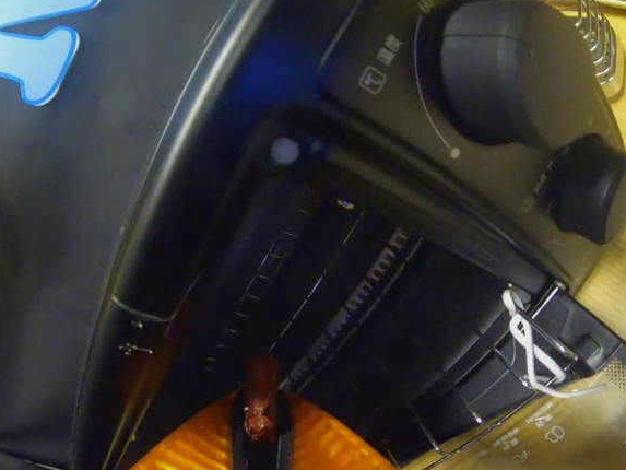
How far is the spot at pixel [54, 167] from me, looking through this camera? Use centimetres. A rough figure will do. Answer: 31
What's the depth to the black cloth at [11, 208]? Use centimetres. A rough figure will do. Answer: 31
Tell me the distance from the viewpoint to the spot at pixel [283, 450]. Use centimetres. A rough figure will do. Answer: 8
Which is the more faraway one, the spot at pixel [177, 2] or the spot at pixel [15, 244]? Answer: spot at pixel [15, 244]
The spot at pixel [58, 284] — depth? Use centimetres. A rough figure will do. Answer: 37
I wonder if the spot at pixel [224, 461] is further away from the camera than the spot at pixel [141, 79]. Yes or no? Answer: no
